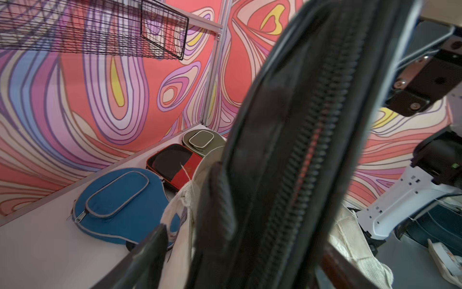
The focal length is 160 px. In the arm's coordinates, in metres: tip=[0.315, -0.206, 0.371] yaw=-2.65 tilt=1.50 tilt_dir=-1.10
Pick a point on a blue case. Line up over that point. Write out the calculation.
Blue case: at (119, 208)
Spot straight below the gripper: (231, 233)
Gap right in the picture ≈ -0.204 m
Gap up in the picture ≈ 0.215 m
Picture right, in the arm's axes = (cos(yaw), sin(yaw)) = (cos(-2.65), sin(-2.65)) = (-0.882, -0.472)
Picture up, in the arm's axes = (-sin(yaw), cos(yaw)) = (0.472, -0.882)
Move = gap right × picture right + gap up × picture up = -0.204 × (-0.882, -0.472) + 0.215 × (0.472, -0.882) = (0.281, -0.093) m
Target = tip + move = (0.315, -0.206) + (0.281, -0.093) = (0.596, -0.299) m
Distance to move = √(0.281² + (-0.093)²) = 0.296 m
Lined up before the move (within 0.02 m)? 0.296 ≥ 0.02, so no
